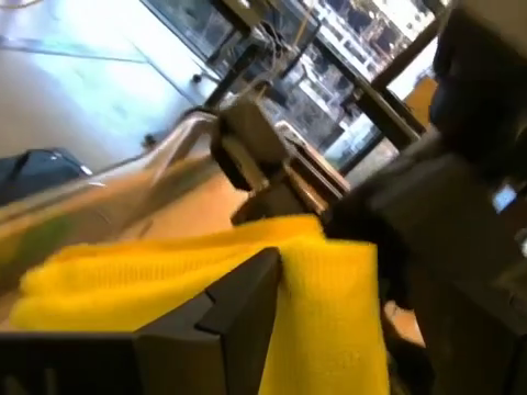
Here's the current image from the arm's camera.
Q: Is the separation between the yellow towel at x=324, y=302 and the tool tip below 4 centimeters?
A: Yes.
